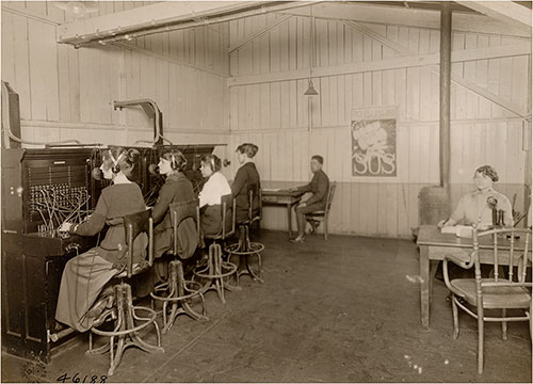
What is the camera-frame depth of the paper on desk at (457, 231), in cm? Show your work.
Edges: (440, 229), (472, 232)
Physical size parallel to the image plane ≈ 29.0 cm
Size in the image = √((472 − 440)² + (232 − 229)²) = 32 px
Focal length ≈ 430 px
Distance from the camera = focal length × physical size ÷ size in the image = 430 × 29.0 ÷ 32 = 389.7 cm
